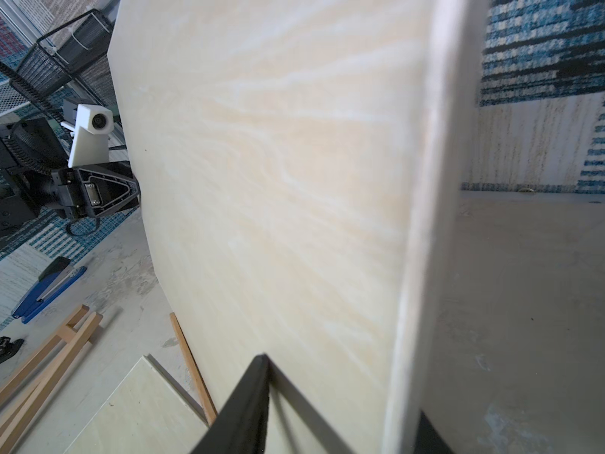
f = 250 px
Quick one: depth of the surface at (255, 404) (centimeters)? 7 cm
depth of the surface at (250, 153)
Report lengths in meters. 0.07 m
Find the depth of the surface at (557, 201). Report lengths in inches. 12 in
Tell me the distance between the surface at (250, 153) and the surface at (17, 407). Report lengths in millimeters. 647 mm
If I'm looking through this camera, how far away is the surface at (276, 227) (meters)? 0.07 m
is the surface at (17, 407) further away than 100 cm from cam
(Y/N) N
